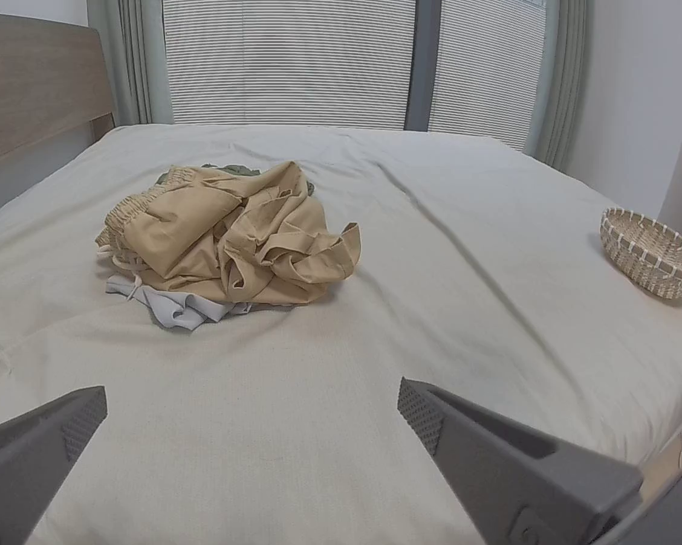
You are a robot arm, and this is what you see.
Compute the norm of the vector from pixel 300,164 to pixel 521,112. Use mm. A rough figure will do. ~1825 mm
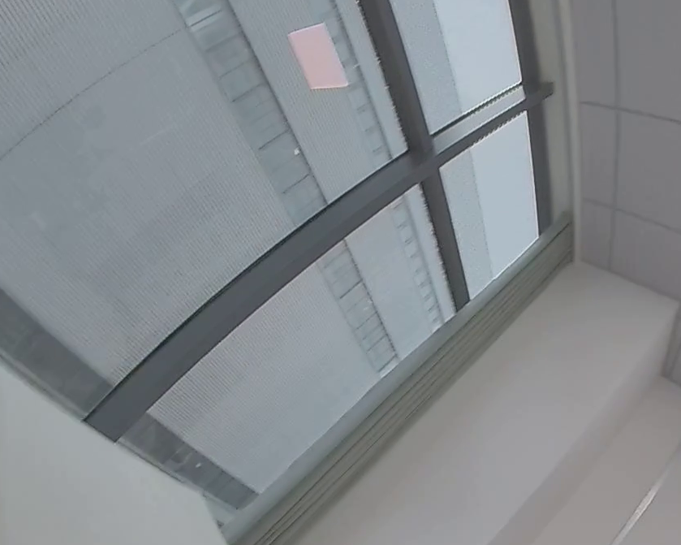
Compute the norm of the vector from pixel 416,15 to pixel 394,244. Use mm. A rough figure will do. ~1007 mm
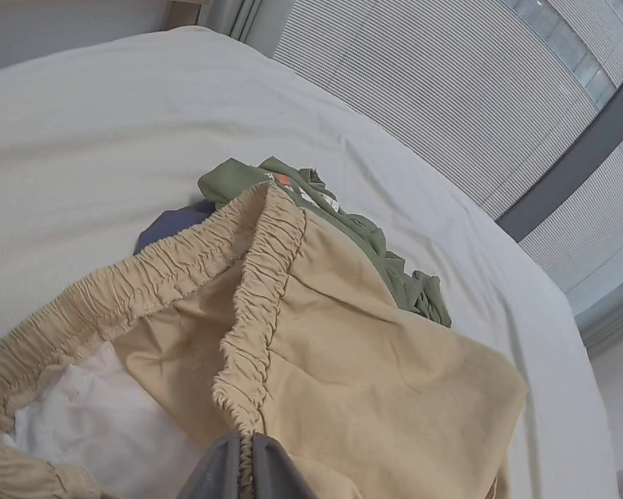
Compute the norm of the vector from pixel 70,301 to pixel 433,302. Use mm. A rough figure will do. ~385 mm
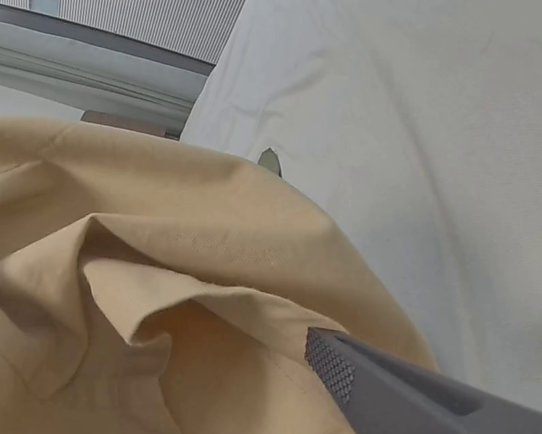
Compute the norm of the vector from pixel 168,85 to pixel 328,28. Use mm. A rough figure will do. ~1089 mm
